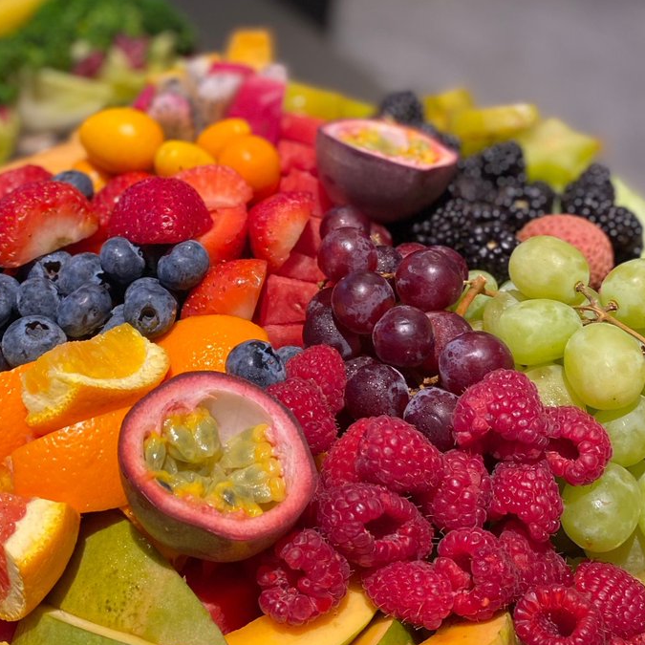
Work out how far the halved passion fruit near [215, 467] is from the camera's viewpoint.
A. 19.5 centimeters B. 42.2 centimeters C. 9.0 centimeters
B
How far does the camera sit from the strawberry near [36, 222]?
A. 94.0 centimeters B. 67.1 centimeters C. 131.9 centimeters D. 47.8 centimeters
D
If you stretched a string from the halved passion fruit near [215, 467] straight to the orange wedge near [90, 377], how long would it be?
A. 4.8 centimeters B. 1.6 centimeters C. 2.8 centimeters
A
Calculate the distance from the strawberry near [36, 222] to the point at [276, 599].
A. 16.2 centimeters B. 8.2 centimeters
A
